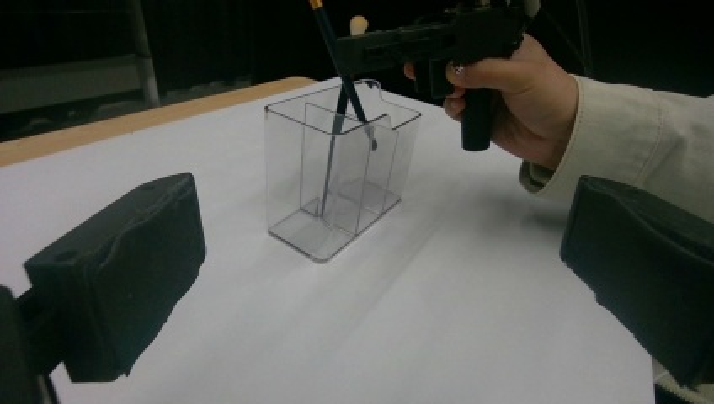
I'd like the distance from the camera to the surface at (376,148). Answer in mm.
260 millimetres
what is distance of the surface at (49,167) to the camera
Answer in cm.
32.9 centimetres
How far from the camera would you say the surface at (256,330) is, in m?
0.212 metres
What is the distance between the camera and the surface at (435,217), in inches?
13.2 inches
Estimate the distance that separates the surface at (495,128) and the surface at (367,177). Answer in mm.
125 millimetres
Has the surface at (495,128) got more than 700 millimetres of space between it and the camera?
No
